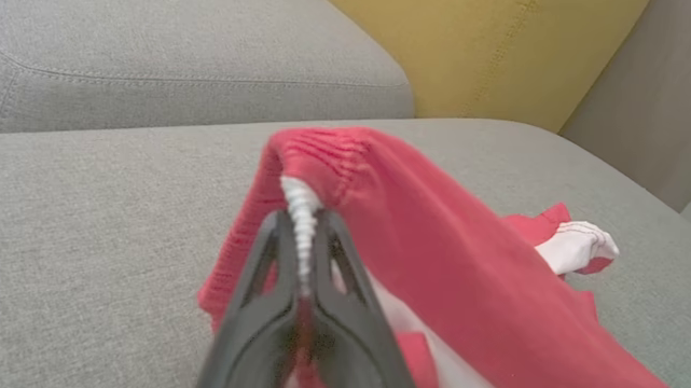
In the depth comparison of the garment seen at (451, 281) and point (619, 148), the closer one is the garment seen at (451, 281).
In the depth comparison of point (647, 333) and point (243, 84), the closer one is point (647, 333).
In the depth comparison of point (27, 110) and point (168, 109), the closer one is point (27, 110).
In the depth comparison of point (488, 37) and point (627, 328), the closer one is point (627, 328).
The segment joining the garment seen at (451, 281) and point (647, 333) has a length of 30cm.
